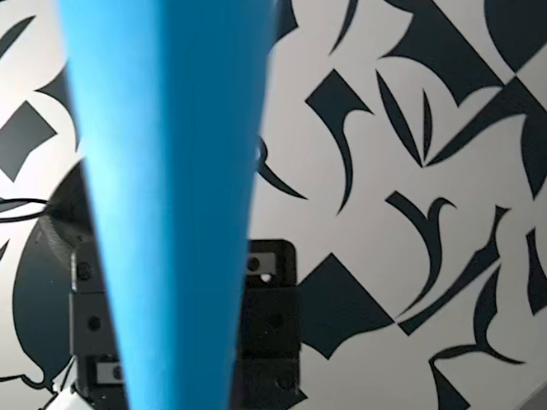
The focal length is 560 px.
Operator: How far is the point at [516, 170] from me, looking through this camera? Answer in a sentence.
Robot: Along the camera's viewing axis, the point at [516, 170] is 785mm out.
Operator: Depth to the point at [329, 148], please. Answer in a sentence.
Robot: From where the picture was taken, the point at [329, 148] is about 760mm away.
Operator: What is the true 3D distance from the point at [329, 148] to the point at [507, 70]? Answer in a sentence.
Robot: The actual distance between the point at [329, 148] and the point at [507, 70] is close to 244mm.
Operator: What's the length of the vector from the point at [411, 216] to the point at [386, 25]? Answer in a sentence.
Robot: The distance separating the point at [411, 216] and the point at [386, 25] is roughly 240mm.
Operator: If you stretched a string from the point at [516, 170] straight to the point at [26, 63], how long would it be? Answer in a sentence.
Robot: Going straight from the point at [516, 170] to the point at [26, 63] covers 663mm.
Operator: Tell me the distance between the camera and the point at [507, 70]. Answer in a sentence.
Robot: The point at [507, 70] sits 759mm from the camera.
